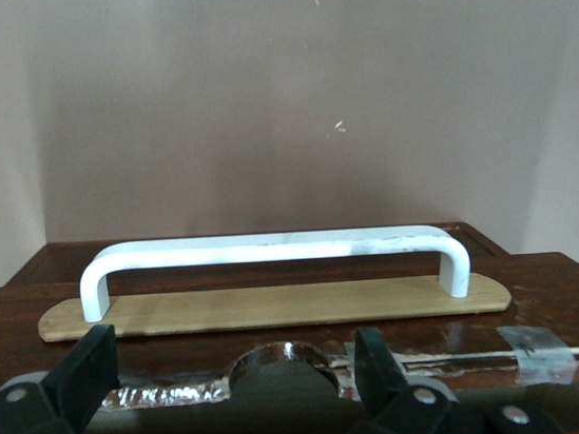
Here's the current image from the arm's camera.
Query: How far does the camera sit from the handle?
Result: 18.1 centimetres
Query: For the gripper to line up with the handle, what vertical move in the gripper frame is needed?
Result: up: 4.1 centimetres
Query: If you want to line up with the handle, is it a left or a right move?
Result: right
